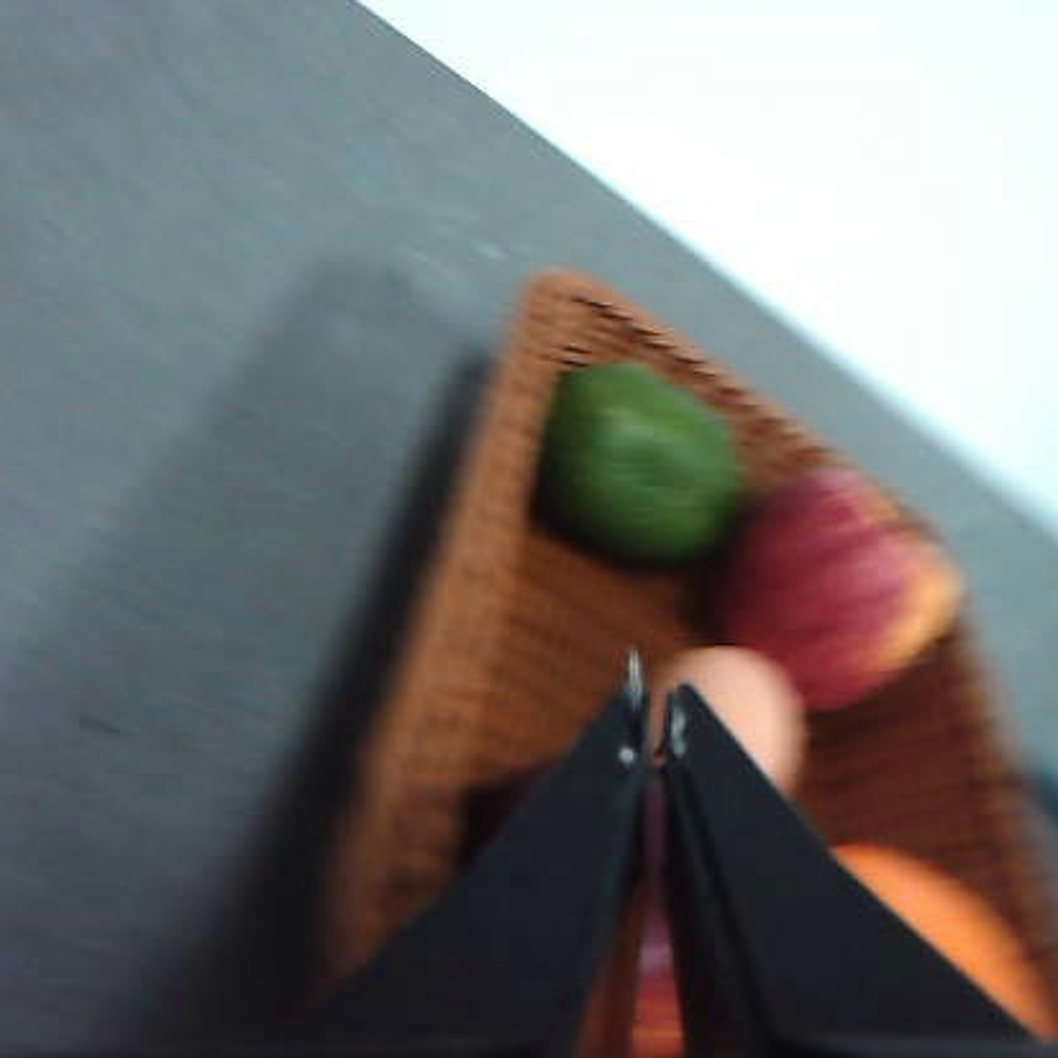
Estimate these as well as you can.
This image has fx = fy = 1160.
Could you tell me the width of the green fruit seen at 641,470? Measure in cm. About 6.1 cm.
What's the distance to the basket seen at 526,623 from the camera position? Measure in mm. About 327 mm.
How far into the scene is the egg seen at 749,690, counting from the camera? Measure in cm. About 30.1 cm.
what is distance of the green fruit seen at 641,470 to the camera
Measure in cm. About 35.5 cm.
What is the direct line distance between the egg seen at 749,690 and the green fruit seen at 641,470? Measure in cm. About 8.3 cm.
